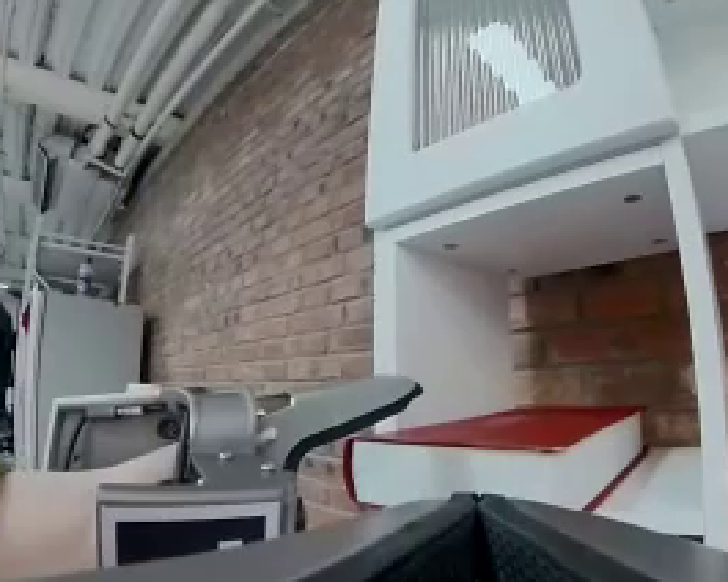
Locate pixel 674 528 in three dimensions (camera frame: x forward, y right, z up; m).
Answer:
(0.183, 0.179, -0.149)

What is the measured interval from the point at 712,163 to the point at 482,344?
0.321m

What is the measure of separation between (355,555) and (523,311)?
58.0cm

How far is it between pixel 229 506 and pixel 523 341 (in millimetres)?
555

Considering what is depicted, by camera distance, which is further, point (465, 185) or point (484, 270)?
point (484, 270)

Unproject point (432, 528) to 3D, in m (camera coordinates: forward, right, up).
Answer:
(0.087, 0.014, -0.055)

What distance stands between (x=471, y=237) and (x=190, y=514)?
33.3 centimetres

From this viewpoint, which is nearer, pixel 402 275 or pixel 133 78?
pixel 402 275

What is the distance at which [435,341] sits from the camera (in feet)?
1.393

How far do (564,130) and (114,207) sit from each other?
13.064 ft

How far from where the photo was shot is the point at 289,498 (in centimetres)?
12.7

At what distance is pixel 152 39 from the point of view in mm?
1675

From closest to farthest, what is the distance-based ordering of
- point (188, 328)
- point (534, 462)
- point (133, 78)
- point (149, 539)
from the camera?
point (149, 539) → point (534, 462) → point (188, 328) → point (133, 78)

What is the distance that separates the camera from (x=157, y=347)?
210.0cm

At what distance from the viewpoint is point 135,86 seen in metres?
2.032

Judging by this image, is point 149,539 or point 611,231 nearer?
point 149,539

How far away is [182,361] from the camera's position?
1778mm

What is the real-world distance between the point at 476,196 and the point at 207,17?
177.1 cm

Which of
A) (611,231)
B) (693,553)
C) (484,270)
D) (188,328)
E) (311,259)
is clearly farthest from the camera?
(188,328)

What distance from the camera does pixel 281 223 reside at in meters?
1.262

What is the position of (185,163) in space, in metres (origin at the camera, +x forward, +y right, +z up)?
(2.248, -0.995, 0.684)

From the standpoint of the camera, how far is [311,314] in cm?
106.2

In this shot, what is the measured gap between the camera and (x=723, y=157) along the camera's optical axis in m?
0.225
